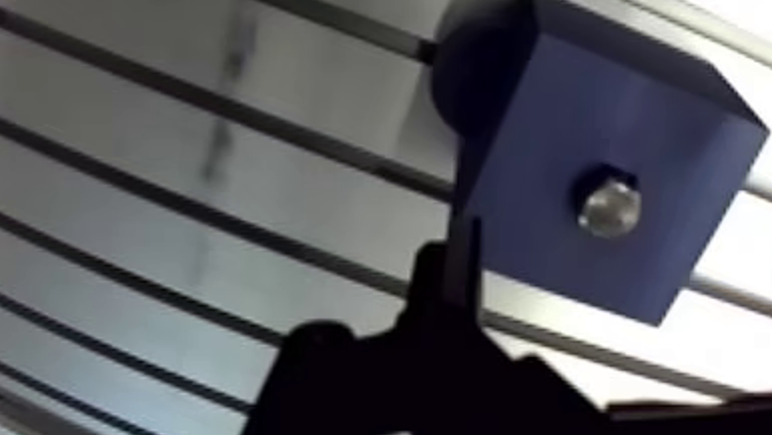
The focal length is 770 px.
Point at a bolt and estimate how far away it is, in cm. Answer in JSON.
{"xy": [612, 203], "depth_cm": 21.8}
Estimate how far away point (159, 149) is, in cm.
29.6
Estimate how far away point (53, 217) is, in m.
0.310
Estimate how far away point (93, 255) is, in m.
0.317
